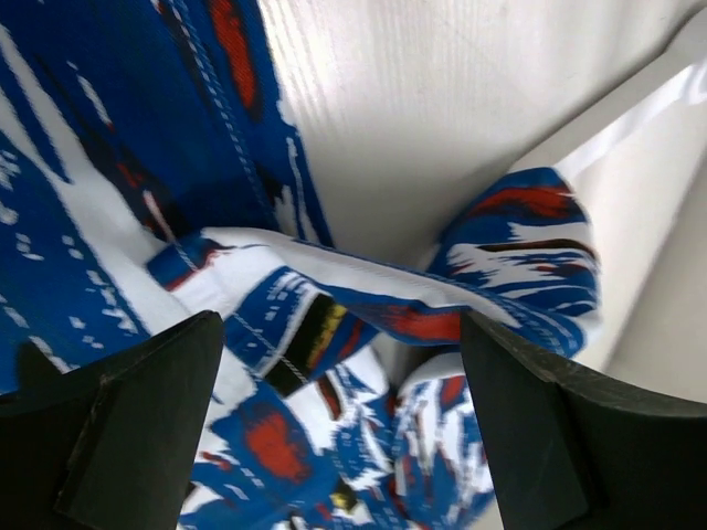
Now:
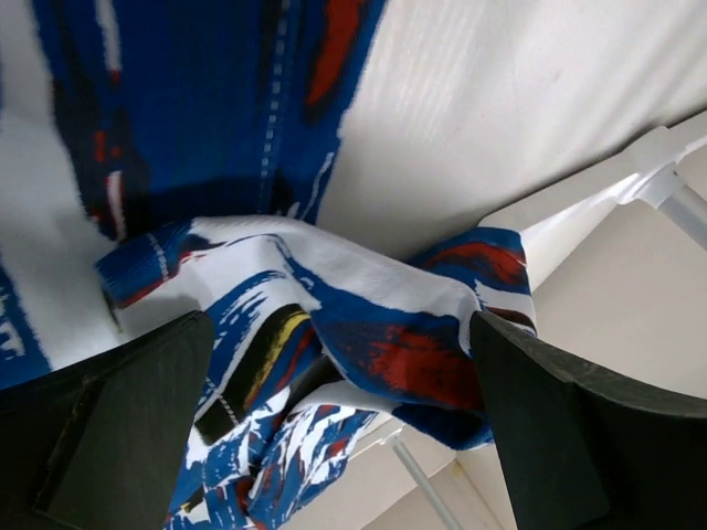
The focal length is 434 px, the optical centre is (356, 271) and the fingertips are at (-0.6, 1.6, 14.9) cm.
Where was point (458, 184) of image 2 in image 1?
[462, 139]
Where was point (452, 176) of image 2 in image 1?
[444, 132]
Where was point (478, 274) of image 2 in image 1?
[513, 217]
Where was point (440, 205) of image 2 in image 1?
[450, 163]
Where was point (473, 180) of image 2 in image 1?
[475, 131]
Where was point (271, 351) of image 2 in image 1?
[327, 322]
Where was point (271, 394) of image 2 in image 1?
[338, 359]
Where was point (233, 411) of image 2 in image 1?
[298, 369]
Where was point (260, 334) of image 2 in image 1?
[313, 307]
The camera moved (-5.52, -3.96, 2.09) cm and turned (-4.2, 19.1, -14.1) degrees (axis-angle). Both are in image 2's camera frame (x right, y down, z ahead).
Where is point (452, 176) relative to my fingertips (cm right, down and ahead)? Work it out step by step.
Same point in image 1: (444, 132)
Lens distortion: small
Corrected for the turn = (444, 132) rotated by (4.2, -19.1, 14.1) degrees = (335, 108)
Disparity in x = 335 - 452 = -117 px
Pixels from centre = 335 - 356 = -21 px
Depth = (focal length * move right - pixels from centre * move ahead) / disparity = (434 * (-5.52) - (-21) * 2.09) / (-117) = (-2395.68 - (-43.89)) / (-117) = -2351.79 / (-117) = 20.1 cm
Right of the camera = (x - centre x) * depth / focal length = (452 - 356) * 20.1 / 434 = 4.4 cm
Down from the camera = (y - centre y) * depth / focal length = (176 - 271) * 20.1 / 434 = -4.4 cm
Offset = (right, down, depth) - fingertips = (4.4, -4.4, 20.1) - (-0.6, 1.6, 14.9) = (5.0, -6.0, 5.2) cm
Between the fingers? no
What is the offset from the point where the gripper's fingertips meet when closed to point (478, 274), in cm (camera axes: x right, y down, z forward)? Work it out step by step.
Same point in image 1: (513, 217)
Lens distortion: small
Corrected for the turn = (513, 217) rotated by (4.2, -19.1, 14.1) degrees = (376, 210)
Disparity in x = 376 - 478 = -102 px
Pixels from centre = 376 - 356 = 20 px
Depth = (focal length * move right - pixels from centre * move ahead) / disparity = (434 * (-5.52) - 20 * 2.09) / (-102) = (-2395.68 - 41.8) / (-102) = -2437.48 / (-102) = 23.9 cm
Right of the camera = (x - centre x) * depth / focal length = (478 - 356) * 23.9 / 434 = 6.7 cm
Down from the camera = (y - centre y) * depth / focal length = (274 - 271) * 23.9 / 434 = 0.2 cm
Offset = (right, down, depth) - fingertips = (6.7, 0.2, 23.9) - (-0.6, 1.6, 14.9) = (7.3, -1.4, 9.0) cm
Between the fingers? no
